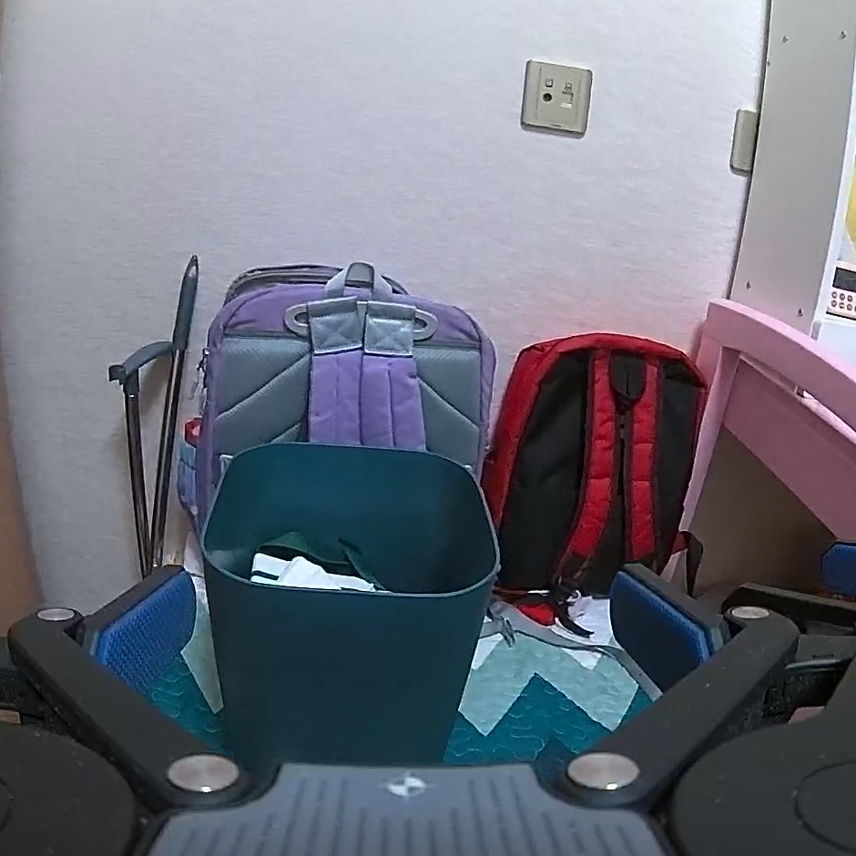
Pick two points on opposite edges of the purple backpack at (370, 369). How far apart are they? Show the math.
True size: about 30.7 cm
Edge pixels: (203, 401), (492, 347)
Apparent size = sqrt((492 - 203)^2 + (401 - 347)^2) = 294 px
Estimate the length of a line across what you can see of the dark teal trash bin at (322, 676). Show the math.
True size: about 19.7 cm
Edge pixels: (209, 608), (488, 599)
Apparent size = sqrt((488 - 209)^2 + (608 - 599)^2) = 279 px
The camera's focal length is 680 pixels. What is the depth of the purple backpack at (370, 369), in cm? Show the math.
Distance = focal length * true size / apparent size = 680 * 30.7 / 294 = 71.0 cm
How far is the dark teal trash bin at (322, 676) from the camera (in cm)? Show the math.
Distance = focal length * true size / apparent size = 680 * 19.7 / 279 = 48.0 cm
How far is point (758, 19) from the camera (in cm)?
70.6
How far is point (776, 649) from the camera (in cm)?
8.1
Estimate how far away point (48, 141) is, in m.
0.732
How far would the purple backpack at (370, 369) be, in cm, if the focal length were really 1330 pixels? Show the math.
Distance = focal length * true size / apparent size = 1330 * 30.7 / 294 = 138.9 cm
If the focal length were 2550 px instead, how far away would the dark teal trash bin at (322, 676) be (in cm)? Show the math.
Distance = focal length * true size / apparent size = 2550 * 19.7 / 279 = 180.1 cm
